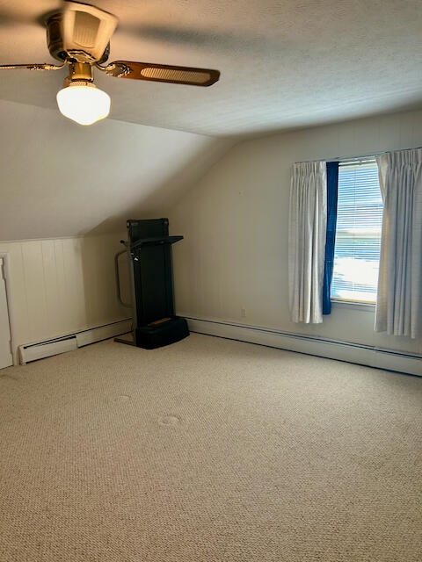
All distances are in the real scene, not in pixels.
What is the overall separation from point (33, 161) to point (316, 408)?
2961 millimetres

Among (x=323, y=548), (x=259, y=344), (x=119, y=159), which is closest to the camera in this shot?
(x=323, y=548)

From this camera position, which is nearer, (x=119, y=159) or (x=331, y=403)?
(x=331, y=403)

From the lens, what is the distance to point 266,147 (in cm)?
455

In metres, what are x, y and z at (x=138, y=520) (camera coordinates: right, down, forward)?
(-0.36, 1.19, 2.14)

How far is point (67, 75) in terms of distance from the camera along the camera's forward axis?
2.43 metres

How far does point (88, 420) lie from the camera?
316 centimetres

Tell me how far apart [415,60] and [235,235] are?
111 inches

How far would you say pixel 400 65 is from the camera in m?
2.44

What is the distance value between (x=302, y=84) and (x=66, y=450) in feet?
9.22

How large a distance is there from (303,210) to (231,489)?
277cm

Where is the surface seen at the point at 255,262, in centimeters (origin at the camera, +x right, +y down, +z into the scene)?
(50, -21, 484)

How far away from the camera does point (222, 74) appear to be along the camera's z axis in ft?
8.21

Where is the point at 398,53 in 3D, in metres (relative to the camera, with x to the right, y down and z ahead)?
(0.98, -1.19, 2.24)

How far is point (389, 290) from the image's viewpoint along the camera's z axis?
3.81 m

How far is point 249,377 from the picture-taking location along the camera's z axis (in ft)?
12.8

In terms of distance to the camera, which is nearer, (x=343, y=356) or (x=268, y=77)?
(x=268, y=77)

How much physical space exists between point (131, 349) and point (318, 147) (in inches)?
114

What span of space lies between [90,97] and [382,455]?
2.55 m

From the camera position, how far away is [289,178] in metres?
4.43

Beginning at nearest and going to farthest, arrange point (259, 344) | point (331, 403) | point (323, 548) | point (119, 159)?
1. point (323, 548)
2. point (331, 403)
3. point (119, 159)
4. point (259, 344)

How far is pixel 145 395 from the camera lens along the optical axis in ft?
11.6

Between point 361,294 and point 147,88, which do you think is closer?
point 147,88
